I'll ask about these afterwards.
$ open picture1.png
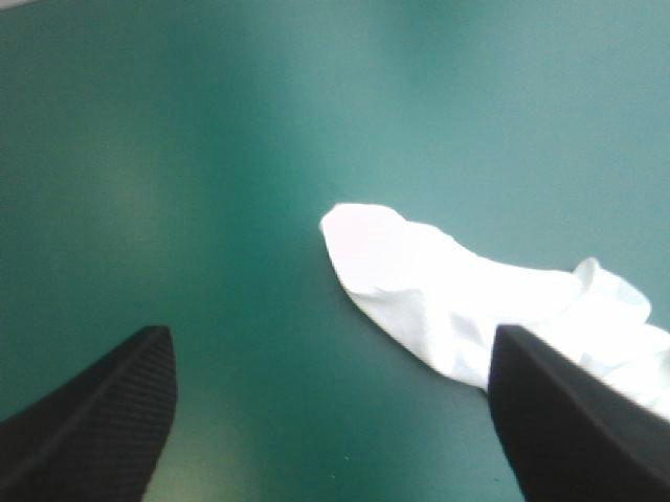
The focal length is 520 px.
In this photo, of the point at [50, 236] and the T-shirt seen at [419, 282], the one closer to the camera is the T-shirt seen at [419, 282].
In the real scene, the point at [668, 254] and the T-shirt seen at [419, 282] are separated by 16.0 centimeters, point to point.
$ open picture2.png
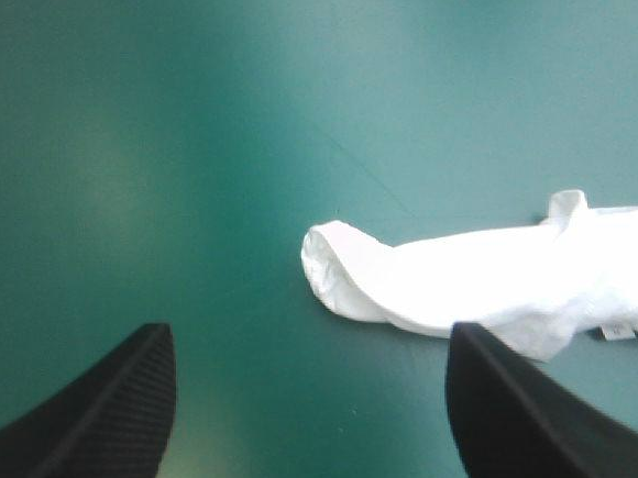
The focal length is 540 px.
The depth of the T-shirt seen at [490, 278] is 32.6 centimeters.
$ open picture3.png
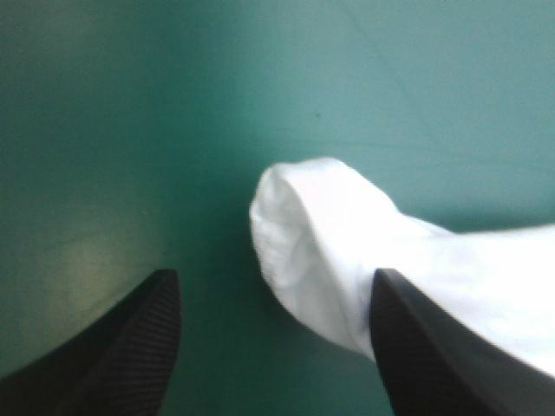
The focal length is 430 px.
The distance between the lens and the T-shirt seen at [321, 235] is 12.9 centimeters.
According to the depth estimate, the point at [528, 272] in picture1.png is 34.0 centimeters from the camera.
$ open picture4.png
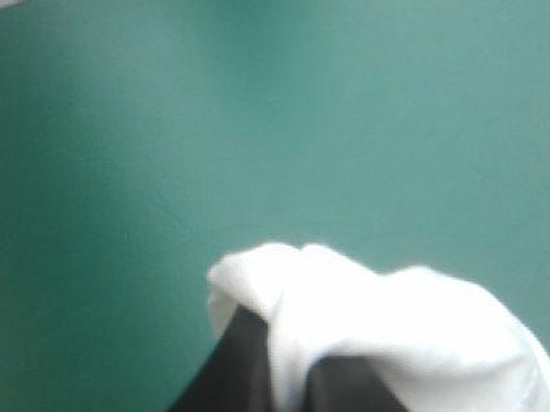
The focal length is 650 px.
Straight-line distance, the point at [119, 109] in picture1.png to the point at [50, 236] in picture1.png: 11.3 centimeters.
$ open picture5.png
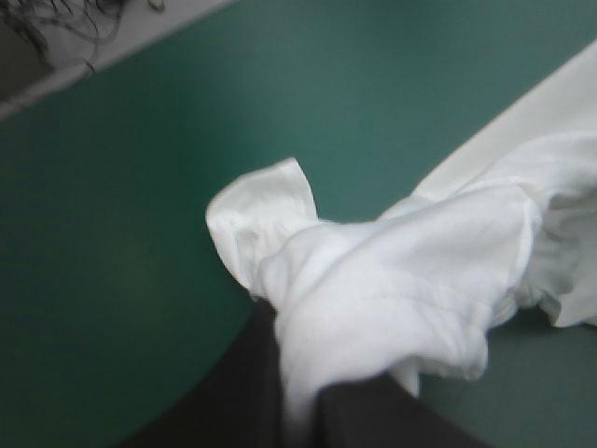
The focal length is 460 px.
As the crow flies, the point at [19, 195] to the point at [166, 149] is 18.1 centimeters.
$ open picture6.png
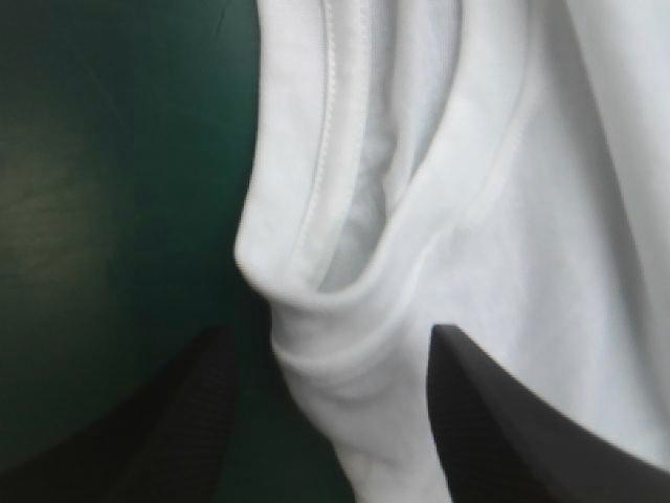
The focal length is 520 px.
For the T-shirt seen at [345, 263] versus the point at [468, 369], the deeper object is the T-shirt seen at [345, 263].
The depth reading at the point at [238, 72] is 12.4 centimeters.
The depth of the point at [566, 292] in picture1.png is 33.3 centimeters.
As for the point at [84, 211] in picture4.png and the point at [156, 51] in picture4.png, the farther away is the point at [156, 51] in picture4.png.
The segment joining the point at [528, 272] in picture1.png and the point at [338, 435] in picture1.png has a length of 16.1 centimeters.
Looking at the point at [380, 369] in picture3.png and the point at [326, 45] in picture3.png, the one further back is the point at [326, 45] in picture3.png.
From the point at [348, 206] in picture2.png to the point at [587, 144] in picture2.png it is 15.9 centimeters.
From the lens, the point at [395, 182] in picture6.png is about 13.4 centimeters away.
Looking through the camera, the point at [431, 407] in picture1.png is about 32.3 centimeters away.
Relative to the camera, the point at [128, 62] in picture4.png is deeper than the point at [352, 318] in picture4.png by 48.4 centimeters.
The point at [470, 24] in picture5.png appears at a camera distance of 47.0 centimeters.
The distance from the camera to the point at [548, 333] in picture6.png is 15.2 centimeters.
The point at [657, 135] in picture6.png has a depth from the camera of 13.4 centimeters.
